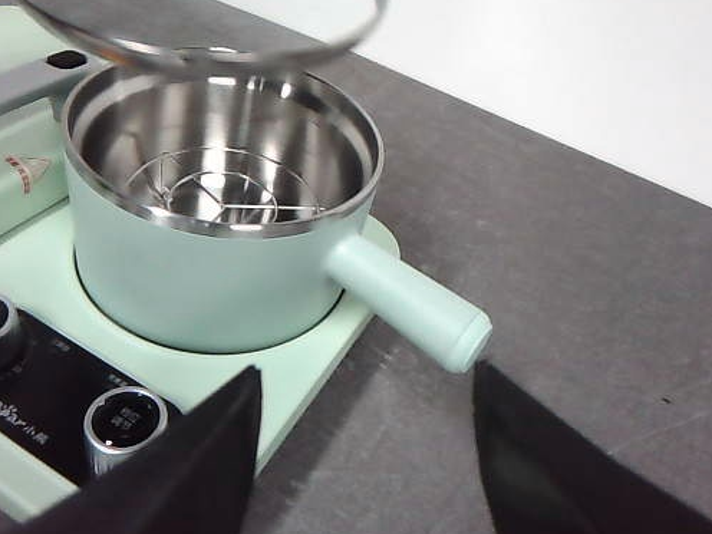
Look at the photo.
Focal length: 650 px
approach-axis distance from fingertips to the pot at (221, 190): 25.5 cm
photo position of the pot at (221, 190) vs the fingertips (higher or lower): higher
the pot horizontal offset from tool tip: 8.4 cm to the left
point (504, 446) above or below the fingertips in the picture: below
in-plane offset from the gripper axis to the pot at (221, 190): 8.4 cm to the left, then 4.2 cm down
